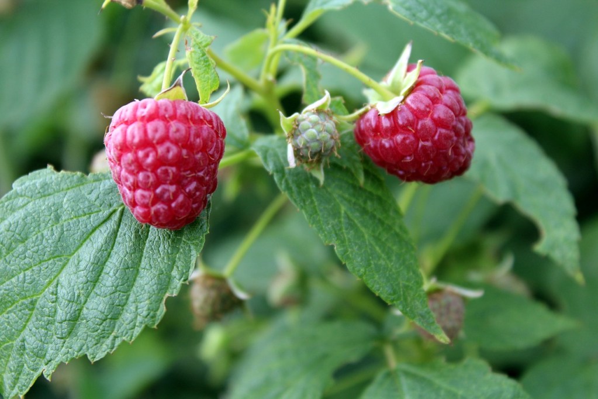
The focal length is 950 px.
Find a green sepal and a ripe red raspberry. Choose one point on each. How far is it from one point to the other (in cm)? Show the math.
Green sepal: at (396, 83), depth ≈ 15.5 cm
Ripe red raspberry: at (165, 158), depth ≈ 14.0 cm
Gap across the image ≈ 3.8 cm
Depth gap = 15.5 − 14.0 = 1.5 cm
Distance = √(gap across the image² + depth gap²) = √(3.8² + 1.5²) = 4.1 cm
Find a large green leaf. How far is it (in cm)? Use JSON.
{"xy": [356, 228], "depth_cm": 15.0}
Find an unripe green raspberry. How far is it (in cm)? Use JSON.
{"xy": [313, 137], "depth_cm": 14.6}
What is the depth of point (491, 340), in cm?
18.3
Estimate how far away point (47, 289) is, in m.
0.146
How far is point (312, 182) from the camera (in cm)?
15.3
